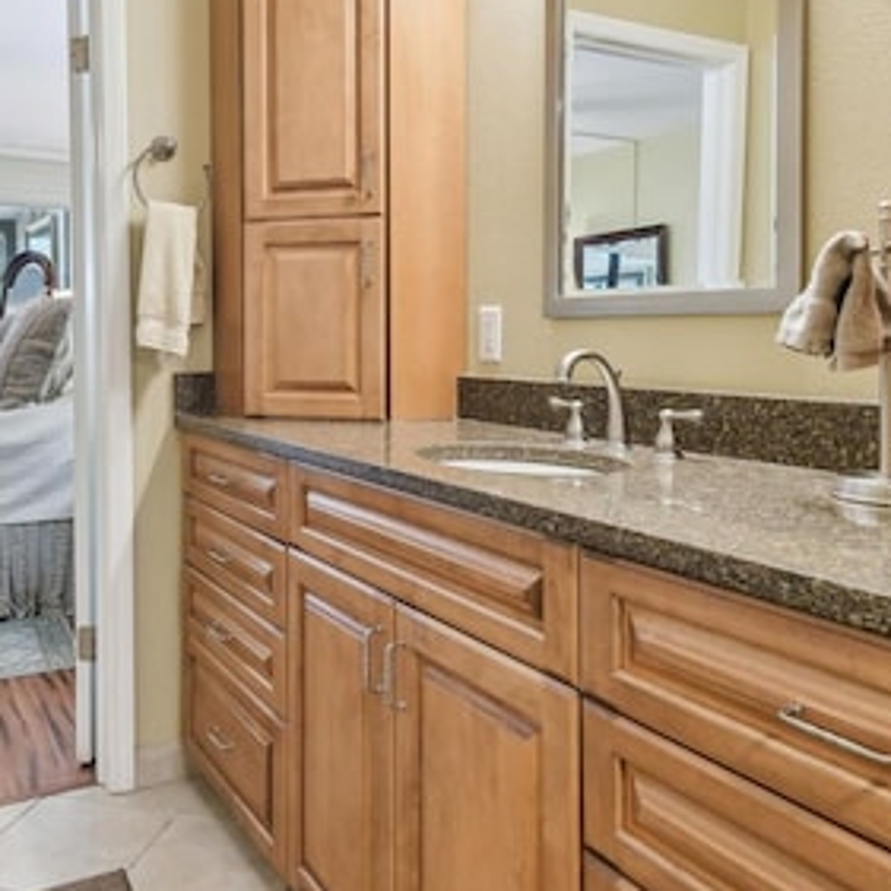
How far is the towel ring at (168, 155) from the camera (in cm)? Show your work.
Edges: (128, 169), (210, 169)
Actual size ~ 20.9 cm
Apparent size = 210 - 128 = 82 px
Focal length ~ 900 px
Distance from the camera = focal length * actual size / apparent size = 900 * 20.9 / 82 = 229.4 cm
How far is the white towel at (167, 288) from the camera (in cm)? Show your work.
Edges: (171, 201), (163, 355)
Actual size ~ 37.8 cm
Apparent size = sqrt((171 - 163)**2 + (355 - 201)**2) = 154 px
Distance from the camera = focal length * actual size / apparent size = 900 * 37.8 / 154 = 220.9 cm
